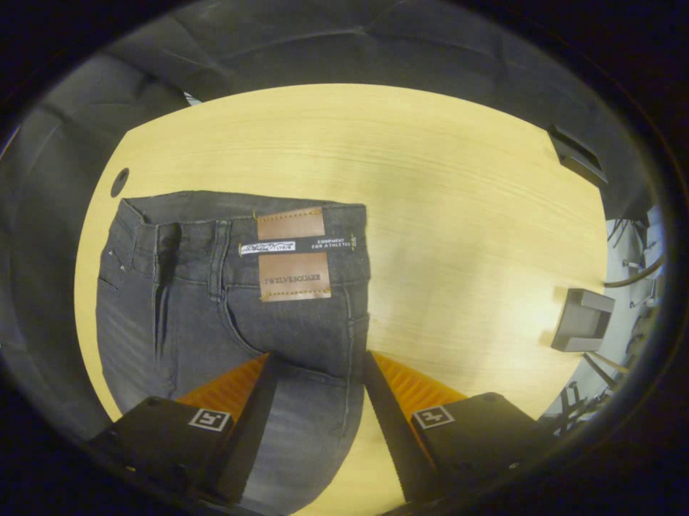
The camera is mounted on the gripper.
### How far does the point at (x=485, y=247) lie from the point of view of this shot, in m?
0.14 m from the camera.

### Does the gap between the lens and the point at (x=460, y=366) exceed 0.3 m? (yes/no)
No.

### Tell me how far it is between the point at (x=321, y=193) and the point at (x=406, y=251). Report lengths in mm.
Somewhere around 76 mm.

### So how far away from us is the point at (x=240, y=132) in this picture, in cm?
17 cm, roughly.

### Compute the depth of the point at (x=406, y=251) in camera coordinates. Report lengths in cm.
Approximately 14 cm.

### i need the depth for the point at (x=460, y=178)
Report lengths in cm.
It's 15 cm away.

